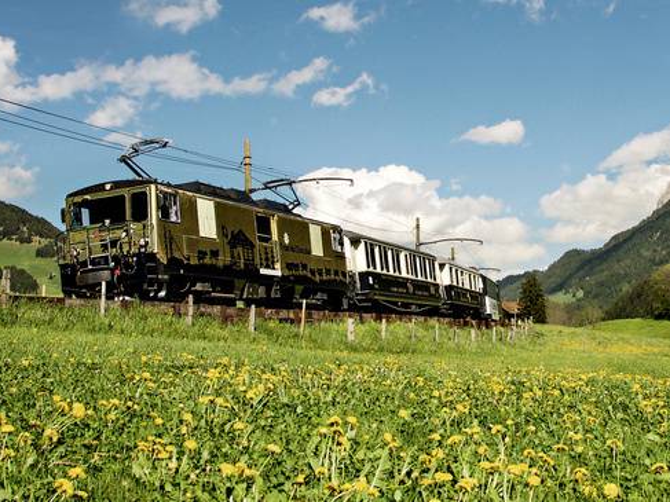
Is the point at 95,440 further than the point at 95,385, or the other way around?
the point at 95,385

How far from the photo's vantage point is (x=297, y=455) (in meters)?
4.66

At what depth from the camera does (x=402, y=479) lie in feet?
13.5

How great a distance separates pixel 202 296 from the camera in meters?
24.0

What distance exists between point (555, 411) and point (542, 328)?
62.3 m

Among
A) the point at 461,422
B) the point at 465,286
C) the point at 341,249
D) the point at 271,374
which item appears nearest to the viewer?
the point at 461,422

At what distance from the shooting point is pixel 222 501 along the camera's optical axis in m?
3.30

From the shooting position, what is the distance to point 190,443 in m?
3.75

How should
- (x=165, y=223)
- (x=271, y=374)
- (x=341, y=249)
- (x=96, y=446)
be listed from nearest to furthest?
(x=96, y=446) < (x=271, y=374) < (x=165, y=223) < (x=341, y=249)

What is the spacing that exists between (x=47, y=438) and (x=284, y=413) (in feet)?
8.48

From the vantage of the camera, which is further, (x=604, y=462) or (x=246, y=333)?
(x=246, y=333)

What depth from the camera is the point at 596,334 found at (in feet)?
204

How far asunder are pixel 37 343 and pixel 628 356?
1236 inches

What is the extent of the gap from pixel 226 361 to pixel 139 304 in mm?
12049

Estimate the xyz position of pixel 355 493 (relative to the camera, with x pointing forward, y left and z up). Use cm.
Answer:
(358, -11, -131)

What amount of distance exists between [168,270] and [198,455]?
58.2 ft

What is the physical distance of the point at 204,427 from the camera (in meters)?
5.20

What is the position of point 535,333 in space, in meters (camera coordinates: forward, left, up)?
(58.07, -17.29, -7.13)

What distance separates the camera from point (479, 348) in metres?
32.6

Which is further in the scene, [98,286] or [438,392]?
[98,286]

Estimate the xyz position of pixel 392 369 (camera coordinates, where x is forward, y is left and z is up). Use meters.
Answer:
(12.13, -1.05, -2.16)

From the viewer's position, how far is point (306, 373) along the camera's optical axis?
10.1 meters

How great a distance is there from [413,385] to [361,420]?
323cm
